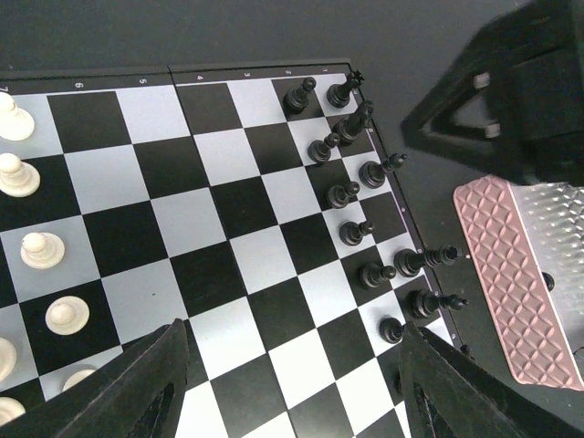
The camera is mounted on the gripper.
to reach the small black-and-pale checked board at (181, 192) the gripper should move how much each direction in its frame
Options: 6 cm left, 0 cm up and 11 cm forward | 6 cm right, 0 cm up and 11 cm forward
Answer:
6 cm left, 0 cm up and 11 cm forward
